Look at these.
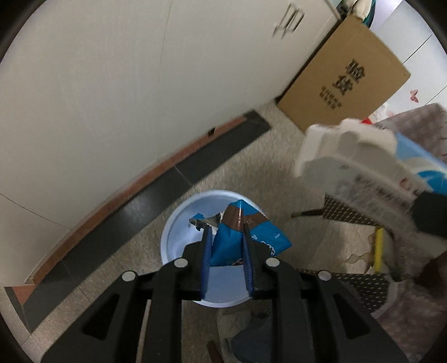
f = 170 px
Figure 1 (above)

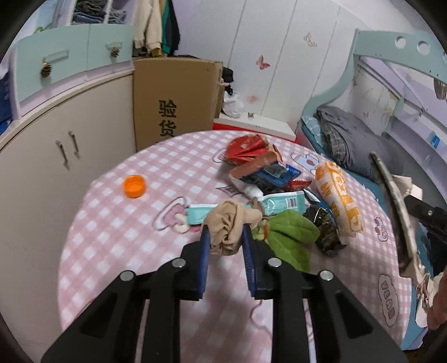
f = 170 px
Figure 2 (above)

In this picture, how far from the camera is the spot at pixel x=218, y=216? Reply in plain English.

Its depth is about 4.5 inches.

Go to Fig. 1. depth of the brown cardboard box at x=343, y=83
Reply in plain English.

About 24.9 inches from the camera.

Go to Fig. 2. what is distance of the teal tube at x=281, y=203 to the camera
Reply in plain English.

8.3 inches, roughly.

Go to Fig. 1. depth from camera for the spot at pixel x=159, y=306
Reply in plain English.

It's about 2.0 inches away.

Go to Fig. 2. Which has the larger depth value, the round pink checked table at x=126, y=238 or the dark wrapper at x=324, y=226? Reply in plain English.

The more distant is the dark wrapper.

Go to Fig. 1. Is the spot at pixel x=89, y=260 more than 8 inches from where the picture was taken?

yes

